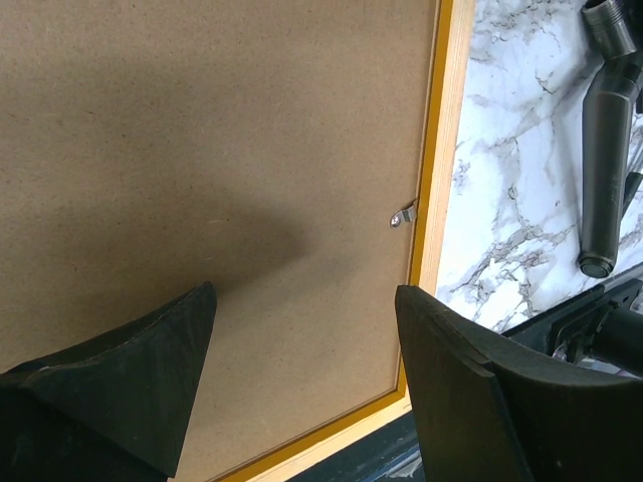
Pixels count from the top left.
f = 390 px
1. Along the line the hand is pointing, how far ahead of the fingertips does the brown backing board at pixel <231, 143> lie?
36 mm
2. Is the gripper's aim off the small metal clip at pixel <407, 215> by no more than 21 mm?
no
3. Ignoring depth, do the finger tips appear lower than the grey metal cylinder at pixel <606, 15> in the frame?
yes
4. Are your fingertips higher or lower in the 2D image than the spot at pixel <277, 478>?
higher
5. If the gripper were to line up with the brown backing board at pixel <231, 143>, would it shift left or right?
left
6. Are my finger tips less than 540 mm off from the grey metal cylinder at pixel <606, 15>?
yes
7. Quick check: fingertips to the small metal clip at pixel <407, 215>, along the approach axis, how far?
58 mm
